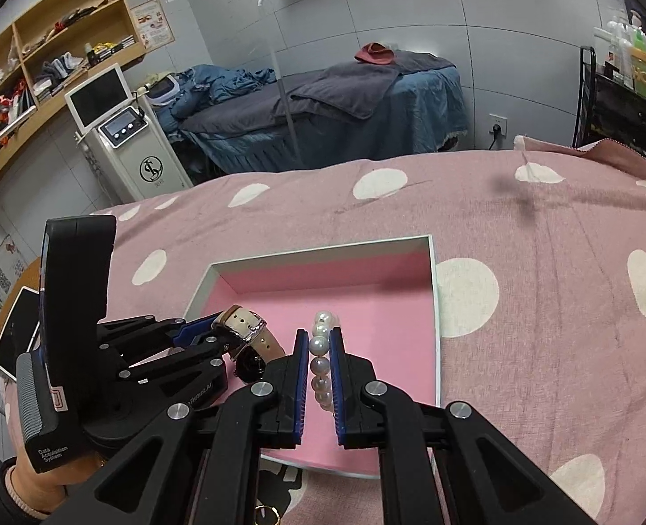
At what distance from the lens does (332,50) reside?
119.6 cm

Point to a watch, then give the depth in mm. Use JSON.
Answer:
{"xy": [245, 325], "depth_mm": 162}

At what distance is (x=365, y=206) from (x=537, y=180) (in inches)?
7.86

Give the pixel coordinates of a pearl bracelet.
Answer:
(320, 345)

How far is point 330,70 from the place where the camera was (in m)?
0.710

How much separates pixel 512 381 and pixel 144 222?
569 mm

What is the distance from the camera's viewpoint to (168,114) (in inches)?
56.00

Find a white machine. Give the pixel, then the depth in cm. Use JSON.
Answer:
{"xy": [129, 144], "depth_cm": 100.1}

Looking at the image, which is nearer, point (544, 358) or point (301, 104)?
point (544, 358)

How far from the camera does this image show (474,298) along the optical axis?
179mm

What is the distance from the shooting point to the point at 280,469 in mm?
144

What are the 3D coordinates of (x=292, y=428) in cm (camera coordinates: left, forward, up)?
(0.8, 6.4, -4.5)

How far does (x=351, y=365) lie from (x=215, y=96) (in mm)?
1840

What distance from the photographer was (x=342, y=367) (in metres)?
0.088

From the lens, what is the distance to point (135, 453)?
0.042 meters

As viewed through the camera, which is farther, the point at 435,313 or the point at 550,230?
the point at 550,230

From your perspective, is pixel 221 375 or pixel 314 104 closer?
pixel 221 375

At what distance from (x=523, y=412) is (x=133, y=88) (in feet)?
9.130

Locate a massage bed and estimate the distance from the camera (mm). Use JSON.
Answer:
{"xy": [321, 100], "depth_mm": 654}

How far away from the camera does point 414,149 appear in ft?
2.364

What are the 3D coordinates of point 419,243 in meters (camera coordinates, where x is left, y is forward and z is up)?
(-0.065, 0.178, 0.013)

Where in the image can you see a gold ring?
(267, 518)
